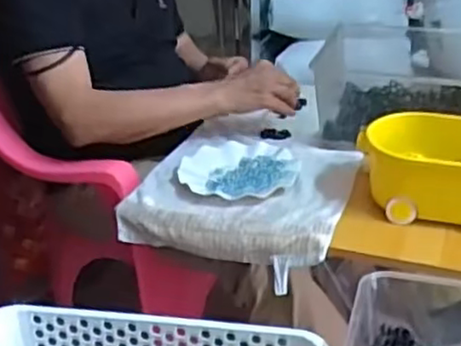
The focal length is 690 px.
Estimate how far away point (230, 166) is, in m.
1.060
